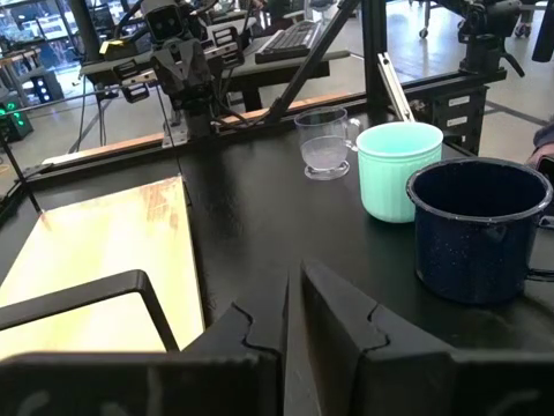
(1) What's the sideways correction so the jaws line up with the navy mug @ (480, 197)?
A. 19.1 cm to the left
B. 19.1 cm to the right
Solution: B
(2) The turquoise mug @ (396, 139), left or right of the fingertips, and how much?
A. 14.5 cm to the left
B. 14.5 cm to the right
Solution: B
(3) how far do the fingers have to go forward to get to the turquoise mug @ (396, 139)
A. 33.1 cm
B. 50.9 cm
Solution: A
(4) how far forward must the claw go to be level with the navy mug @ (480, 197)
A. 22.6 cm
B. 14.6 cm
Solution: A
